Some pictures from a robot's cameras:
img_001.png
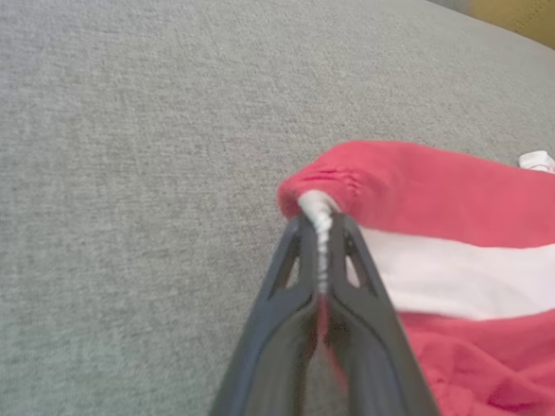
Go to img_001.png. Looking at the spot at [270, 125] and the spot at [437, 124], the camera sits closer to the spot at [270, 125].
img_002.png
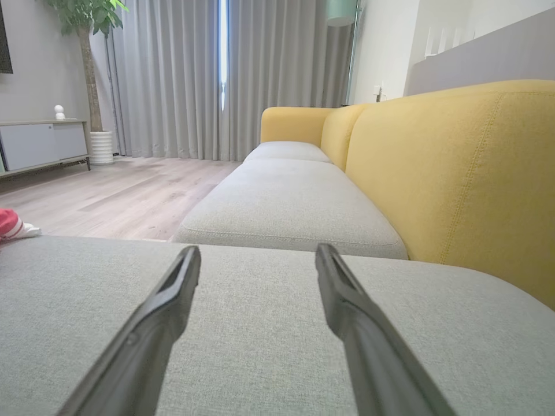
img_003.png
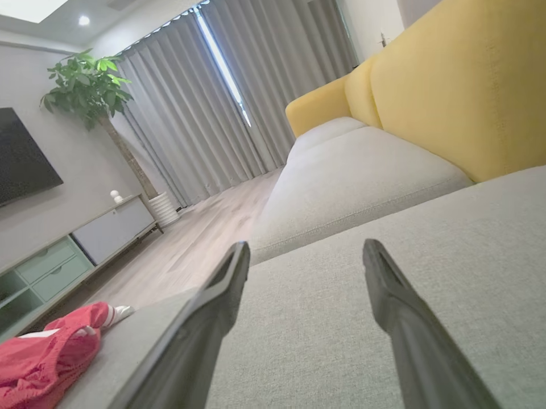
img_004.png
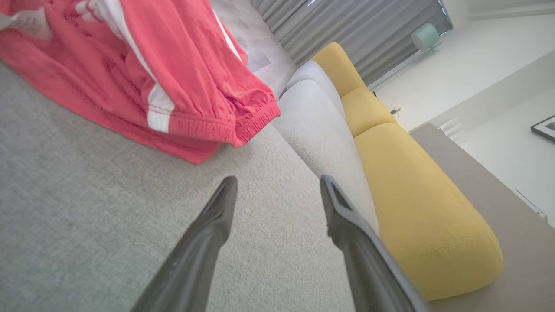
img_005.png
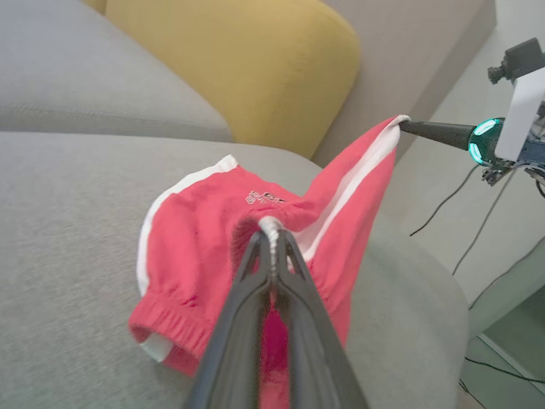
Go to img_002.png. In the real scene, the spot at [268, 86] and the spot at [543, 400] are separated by 146 inches, point to point.
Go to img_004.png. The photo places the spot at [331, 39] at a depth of 125 inches.
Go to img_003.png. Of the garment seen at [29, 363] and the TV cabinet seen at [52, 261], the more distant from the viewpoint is the TV cabinet.
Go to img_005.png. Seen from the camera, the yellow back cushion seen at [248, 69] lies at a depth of 27 inches.
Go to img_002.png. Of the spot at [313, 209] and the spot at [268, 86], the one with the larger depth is the spot at [268, 86].
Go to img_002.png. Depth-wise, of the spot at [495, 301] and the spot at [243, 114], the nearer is the spot at [495, 301].
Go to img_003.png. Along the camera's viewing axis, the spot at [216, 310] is 3 inches out.
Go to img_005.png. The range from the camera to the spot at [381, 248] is 17 inches.
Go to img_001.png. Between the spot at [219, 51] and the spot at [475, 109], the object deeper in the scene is the spot at [475, 109].
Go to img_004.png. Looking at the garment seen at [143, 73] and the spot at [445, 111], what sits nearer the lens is the garment seen at [143, 73].
